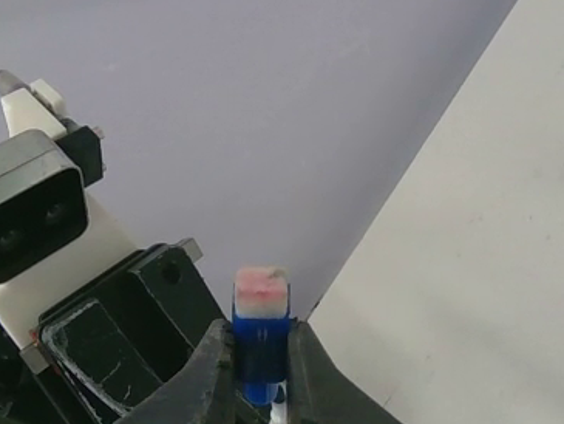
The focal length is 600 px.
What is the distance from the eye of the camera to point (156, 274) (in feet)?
0.715

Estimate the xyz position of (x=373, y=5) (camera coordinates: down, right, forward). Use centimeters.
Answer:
(-25.0, 11.1, 75.7)

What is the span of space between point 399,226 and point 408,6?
0.931ft

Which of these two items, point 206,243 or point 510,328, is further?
point 206,243

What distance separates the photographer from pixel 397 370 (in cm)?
56.6

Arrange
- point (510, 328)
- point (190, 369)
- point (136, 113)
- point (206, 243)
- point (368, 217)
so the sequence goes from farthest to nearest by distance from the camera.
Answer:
point (368, 217) > point (206, 243) > point (136, 113) > point (510, 328) > point (190, 369)

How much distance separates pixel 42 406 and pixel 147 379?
13.9cm

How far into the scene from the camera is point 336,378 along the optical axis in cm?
10.2

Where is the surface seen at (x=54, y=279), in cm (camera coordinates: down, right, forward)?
(2.5, -8.5, 22.1)

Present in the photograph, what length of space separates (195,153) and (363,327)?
290 mm

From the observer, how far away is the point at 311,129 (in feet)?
2.543

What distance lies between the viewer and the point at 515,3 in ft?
2.414

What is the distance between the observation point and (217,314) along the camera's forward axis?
0.732 feet

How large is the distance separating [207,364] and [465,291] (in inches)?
18.81

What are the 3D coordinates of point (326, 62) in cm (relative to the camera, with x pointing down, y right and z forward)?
(-18.2, 5.5, 75.9)

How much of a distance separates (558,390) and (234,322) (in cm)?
36.7

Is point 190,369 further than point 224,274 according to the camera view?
No

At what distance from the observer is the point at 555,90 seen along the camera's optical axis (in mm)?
591

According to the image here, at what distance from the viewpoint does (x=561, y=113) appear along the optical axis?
1.858ft

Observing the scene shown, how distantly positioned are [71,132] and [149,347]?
8.2 centimetres

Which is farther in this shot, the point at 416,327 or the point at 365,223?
the point at 365,223

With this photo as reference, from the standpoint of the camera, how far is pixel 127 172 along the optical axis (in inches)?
28.38

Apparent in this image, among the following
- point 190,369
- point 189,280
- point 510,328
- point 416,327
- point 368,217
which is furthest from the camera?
point 368,217
